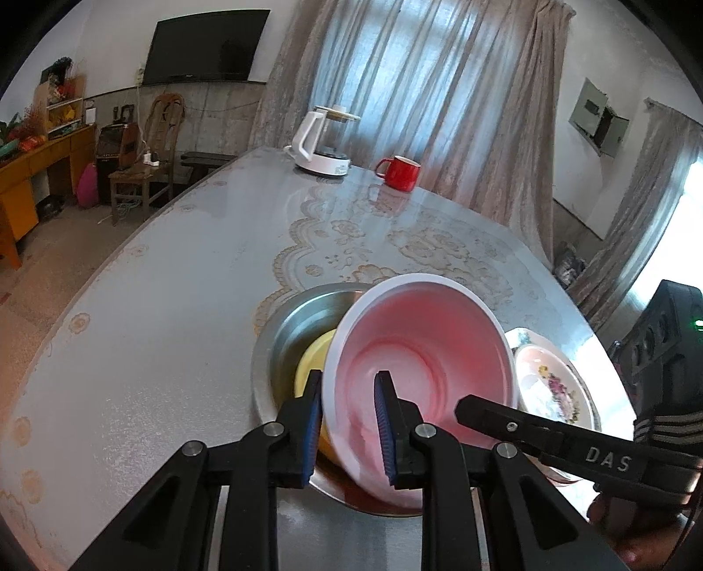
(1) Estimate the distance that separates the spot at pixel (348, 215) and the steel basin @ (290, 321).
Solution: approx. 33.3 cm
